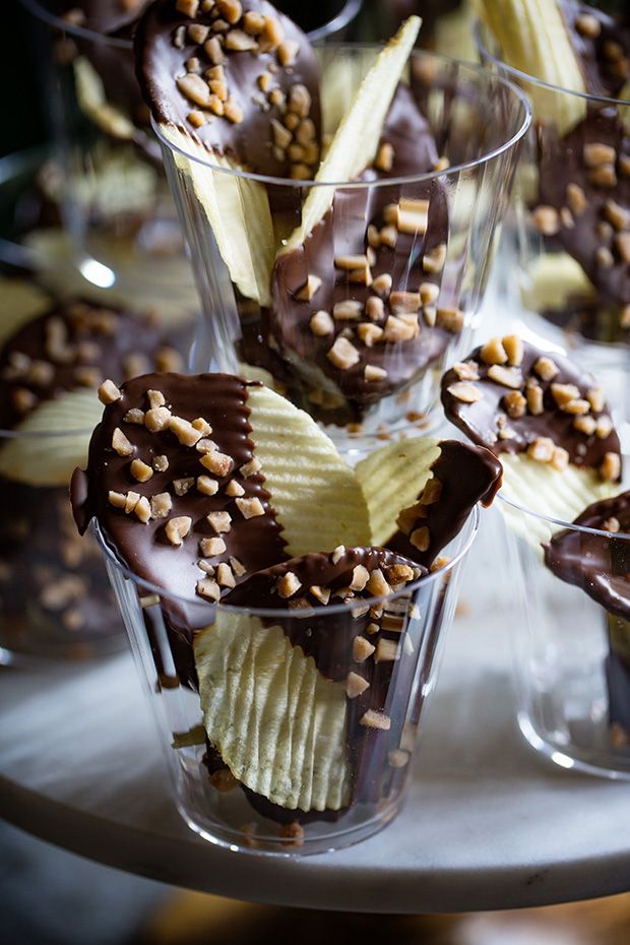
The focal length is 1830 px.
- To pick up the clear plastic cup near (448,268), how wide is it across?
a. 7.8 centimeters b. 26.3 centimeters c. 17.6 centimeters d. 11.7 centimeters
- a. 7.8 centimeters
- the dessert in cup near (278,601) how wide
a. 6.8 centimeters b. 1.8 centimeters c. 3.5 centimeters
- a. 6.8 centimeters
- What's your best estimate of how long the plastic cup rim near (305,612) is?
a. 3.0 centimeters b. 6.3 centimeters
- b. 6.3 centimeters
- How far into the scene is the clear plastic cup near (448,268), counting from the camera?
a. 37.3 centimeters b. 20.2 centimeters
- a. 37.3 centimeters
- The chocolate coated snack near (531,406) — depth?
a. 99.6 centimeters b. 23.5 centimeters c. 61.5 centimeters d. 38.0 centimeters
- d. 38.0 centimeters
